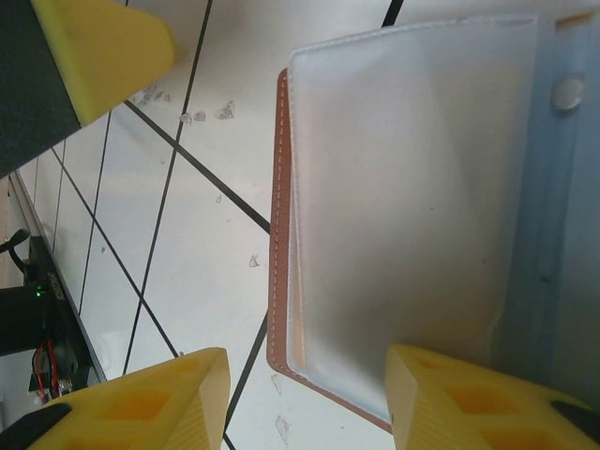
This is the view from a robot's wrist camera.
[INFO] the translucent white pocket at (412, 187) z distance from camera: 3 inches.
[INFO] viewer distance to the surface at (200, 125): 7 inches.
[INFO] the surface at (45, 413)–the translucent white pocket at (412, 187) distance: 3 inches.
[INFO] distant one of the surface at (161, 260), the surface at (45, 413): The surface at (161, 260).
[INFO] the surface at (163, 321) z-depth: 8 inches.
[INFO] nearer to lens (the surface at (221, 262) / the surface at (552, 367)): The surface at (552, 367).
